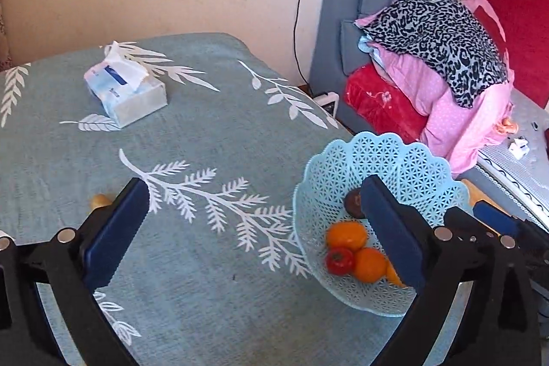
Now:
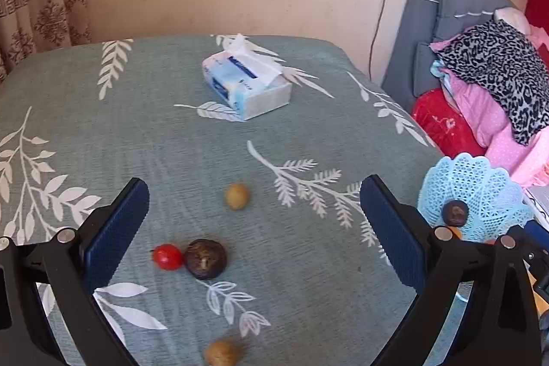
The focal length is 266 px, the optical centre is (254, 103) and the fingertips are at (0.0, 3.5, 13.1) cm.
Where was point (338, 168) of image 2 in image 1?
[213, 167]
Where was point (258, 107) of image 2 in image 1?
[131, 113]
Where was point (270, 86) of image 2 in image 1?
[138, 90]
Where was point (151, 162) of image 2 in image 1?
[35, 181]
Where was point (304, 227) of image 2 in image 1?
[170, 234]
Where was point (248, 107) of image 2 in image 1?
[119, 114]
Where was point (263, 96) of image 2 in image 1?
[133, 101]
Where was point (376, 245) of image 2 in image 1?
[256, 249]
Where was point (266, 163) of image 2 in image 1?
[135, 170]
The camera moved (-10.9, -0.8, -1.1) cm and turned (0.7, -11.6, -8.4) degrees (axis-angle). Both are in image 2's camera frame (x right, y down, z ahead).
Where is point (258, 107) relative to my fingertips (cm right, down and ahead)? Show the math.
Same point in image 1: (131, 113)
Lens distortion: too large to triangulate
Estimated depth ≈ 39.1 cm
Right of the camera = (x − centre x) × depth ÷ focal length = (258 − 254) × 39.1 ÷ 266 = 0.6 cm
Down from the camera = (y − centre y) × depth ÷ focal length = (107 − 103) × 39.1 ÷ 266 = 0.6 cm
Offset = (right, down, depth) − fingertips = (0.6, 0.6, 39.1) − (0.0, 3.5, 13.1) = (0.6, -2.9, 26.0) cm
Between the fingers? no
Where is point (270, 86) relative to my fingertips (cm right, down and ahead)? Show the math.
Same point in image 1: (138, 90)
Lens distortion: too large to triangulate
Estimated depth ≈ 38.8 cm
Right of the camera = (x − centre x) × depth ÷ focal length = (270 − 254) × 38.8 ÷ 266 = 2.3 cm
Down from the camera = (y − centre y) × depth ÷ focal length = (86 − 103) × 38.8 ÷ 266 = -2.5 cm
Offset = (right, down, depth) − fingertips = (2.3, -2.5, 38.8) − (0.0, 3.5, 13.1) = (2.3, -6.0, 25.7) cm
Between the fingers? no
